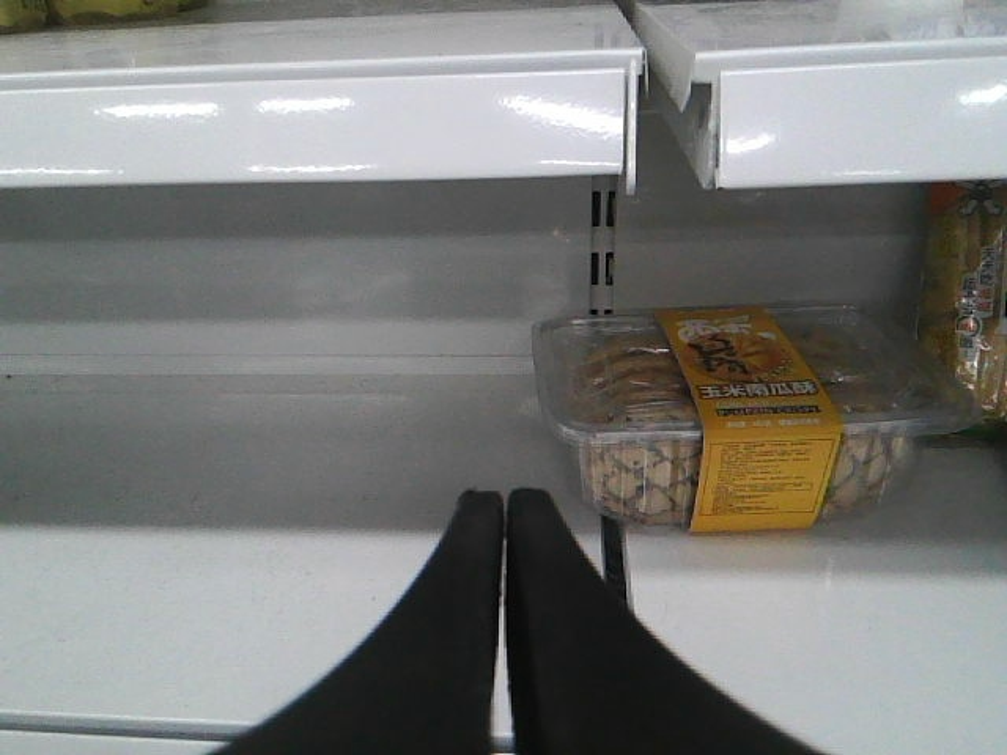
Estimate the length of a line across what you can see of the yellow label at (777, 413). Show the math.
True span ~ 7.1 cm
Edges: (703, 424), (833, 405)
Span in pixels = sqrt((833 - 703)**2 + (424 - 405)**2) = 131 px
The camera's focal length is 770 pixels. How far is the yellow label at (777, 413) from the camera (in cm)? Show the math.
Depth = focal length * true span / span in pixels = 770 * 7.1 / 131 = 41.7 cm
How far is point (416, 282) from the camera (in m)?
0.624
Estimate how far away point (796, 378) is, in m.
0.436
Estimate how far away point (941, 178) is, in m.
0.187
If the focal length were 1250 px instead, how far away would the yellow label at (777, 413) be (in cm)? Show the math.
Depth = focal length * true span / span in pixels = 1250 * 7.1 / 131 = 67.7 cm
